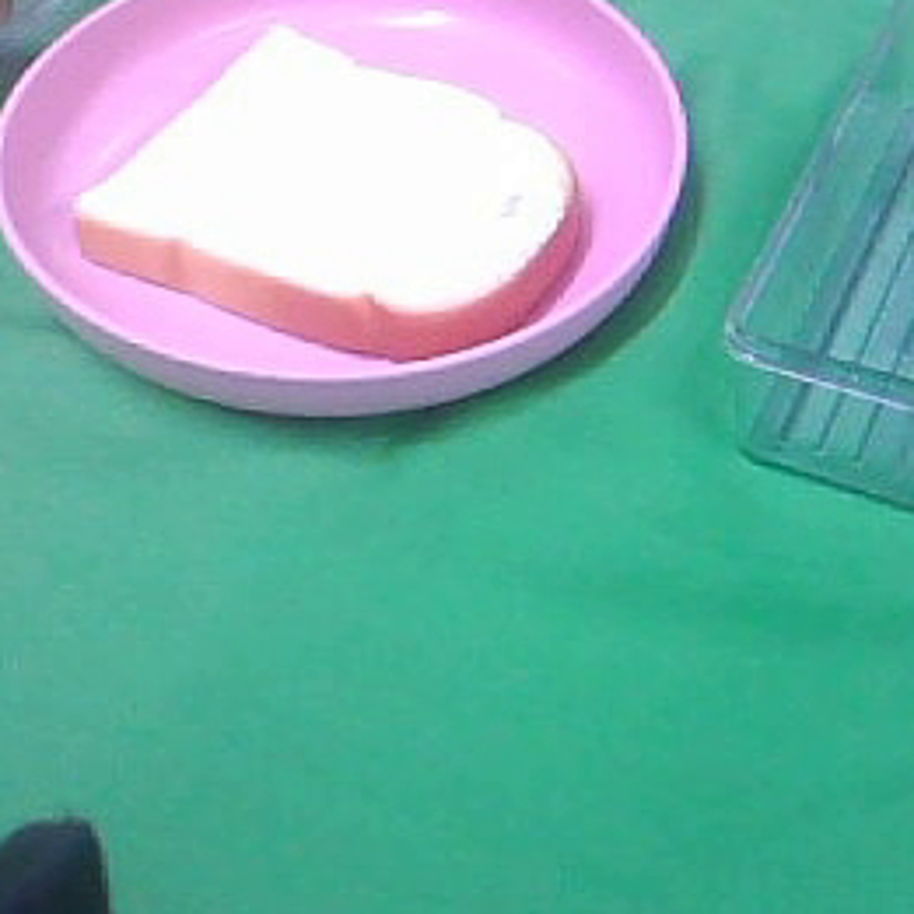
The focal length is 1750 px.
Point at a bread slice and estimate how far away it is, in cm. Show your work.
Location: (362, 211)
Opposite edges: (154, 133), (564, 276)
Size in pixels = √((564 − 154)² + (276 − 133)²) = 434 px
Real size ≈ 13.1 cm
Depth = focal length × real size ÷ size in pixels = 1750 × 13.1 ÷ 434 = 52.8 cm
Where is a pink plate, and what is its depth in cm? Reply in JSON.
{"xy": [495, 22], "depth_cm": 58.8}
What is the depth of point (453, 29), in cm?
59.0
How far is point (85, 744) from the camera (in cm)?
41.6
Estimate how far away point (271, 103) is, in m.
0.53
